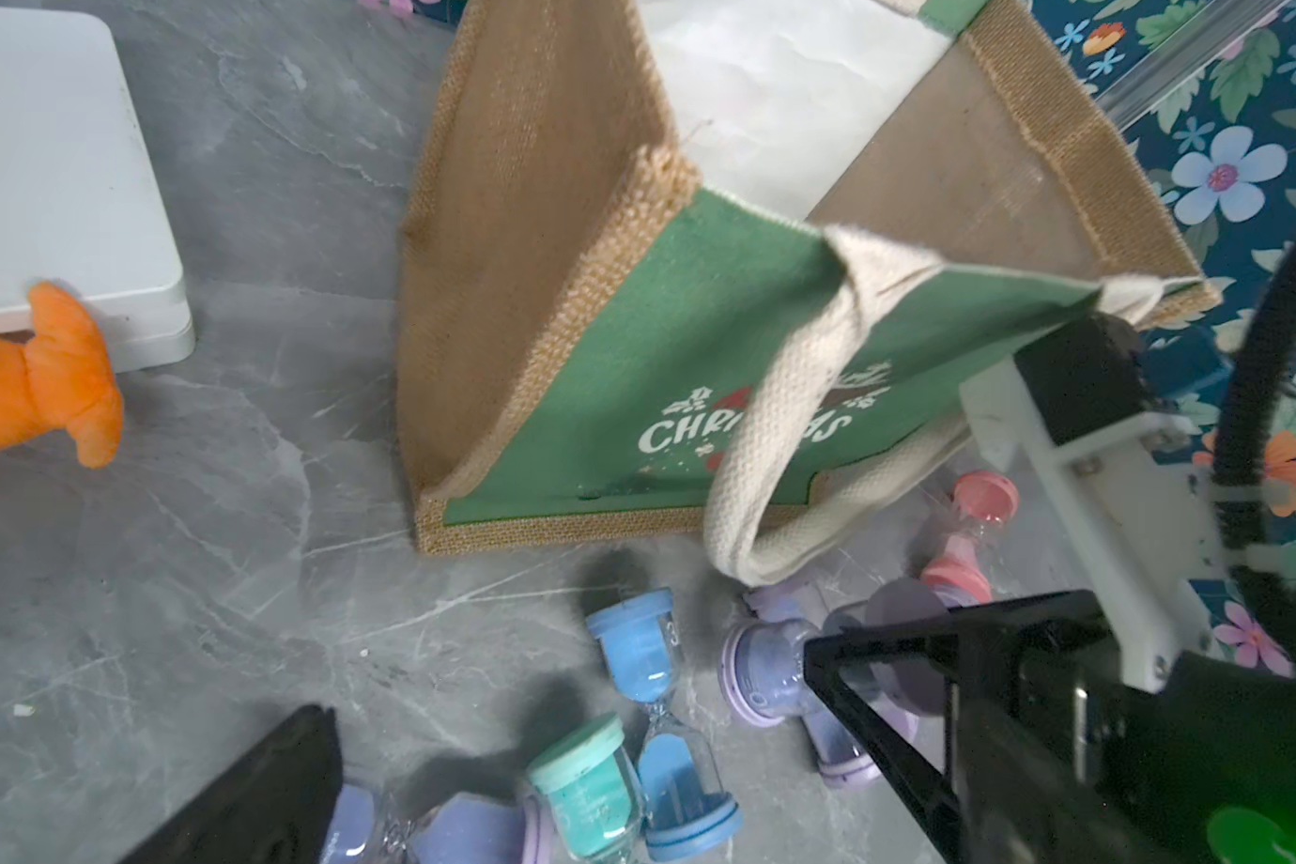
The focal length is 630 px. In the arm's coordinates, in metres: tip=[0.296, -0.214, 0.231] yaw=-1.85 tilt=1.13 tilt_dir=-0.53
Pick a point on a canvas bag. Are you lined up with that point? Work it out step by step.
Canvas bag: at (659, 325)
Going straight down, the gripper lands at: (415, 802)
Error right in the image ≈ 0.008 m
Error up in the image ≈ 0.089 m
Image right, in the arm's axes = (cos(yaw), sin(yaw)) = (cos(-1.85), sin(-1.85)) = (-0.276, -0.961)
Image up, in the arm's axes = (-sin(yaw), cos(yaw)) = (0.961, -0.276)
Move = error right × image right + error up × image up = 0.008 × (-0.276, -0.961) + 0.089 × (0.961, -0.276) = (0.083, -0.032) m
Goal = tip + move = (0.296, -0.214) + (0.083, -0.032) = (0.379, -0.246) m
Length of the move = √(0.083² + (-0.032)²) = 0.089 m
Lined up (within 0.02 m)? 0.089 ≥ 0.02, so no
